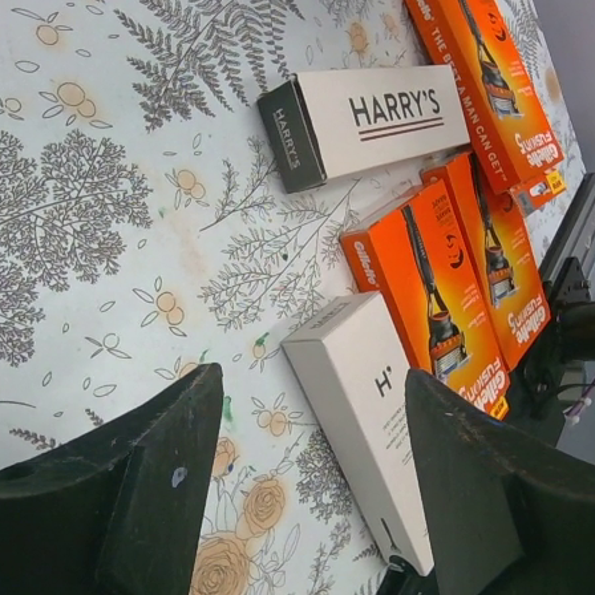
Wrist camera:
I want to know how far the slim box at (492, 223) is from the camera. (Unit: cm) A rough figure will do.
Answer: That's 42 cm.
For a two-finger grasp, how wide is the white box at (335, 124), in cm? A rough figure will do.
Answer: My estimate is 5 cm.
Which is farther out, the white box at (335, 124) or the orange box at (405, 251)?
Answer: the orange box
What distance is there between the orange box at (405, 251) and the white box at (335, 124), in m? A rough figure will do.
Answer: It's about 0.10 m.
